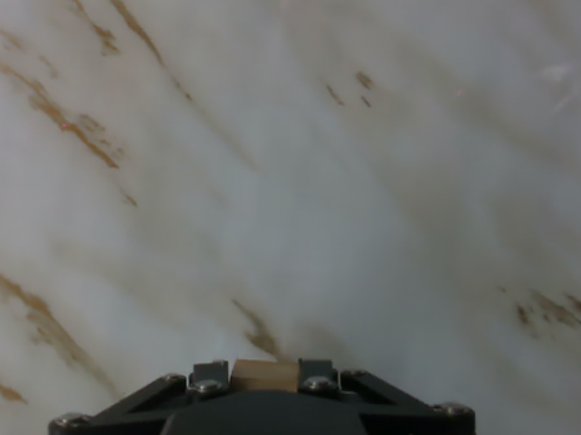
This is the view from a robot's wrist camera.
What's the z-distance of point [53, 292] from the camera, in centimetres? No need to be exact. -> Roughly 31cm.
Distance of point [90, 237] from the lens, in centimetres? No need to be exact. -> Roughly 31cm.
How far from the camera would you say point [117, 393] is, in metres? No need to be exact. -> Roughly 0.31m.
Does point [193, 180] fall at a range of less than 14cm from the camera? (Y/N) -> N.
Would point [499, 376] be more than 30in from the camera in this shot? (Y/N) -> N.
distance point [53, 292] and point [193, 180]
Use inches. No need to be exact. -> Roughly 4in.
